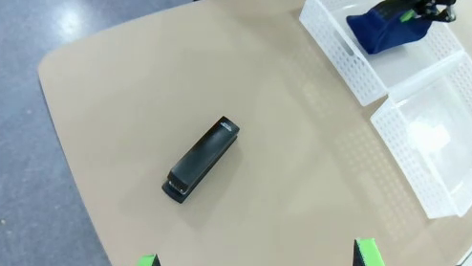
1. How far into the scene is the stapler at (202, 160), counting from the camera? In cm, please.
About 39 cm
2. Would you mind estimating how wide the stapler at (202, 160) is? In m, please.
About 0.03 m
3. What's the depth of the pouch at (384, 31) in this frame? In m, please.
About 0.49 m
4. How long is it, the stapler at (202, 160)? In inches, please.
About 5 in
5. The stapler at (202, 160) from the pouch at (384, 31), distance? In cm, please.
About 37 cm
